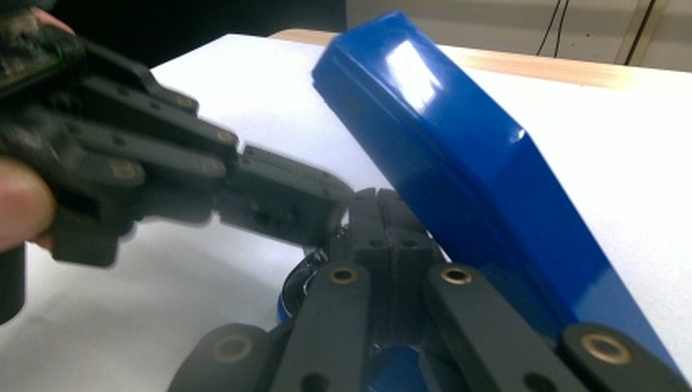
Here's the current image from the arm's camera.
Operator: depth from camera for the raised lid seen at x=456, y=154
(Use not visible if it's out of view.)
Robot: The camera is 7.9 cm from the raised lid seen at x=456, y=154.
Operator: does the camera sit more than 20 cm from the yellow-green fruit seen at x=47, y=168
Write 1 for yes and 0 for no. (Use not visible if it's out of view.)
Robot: not visible
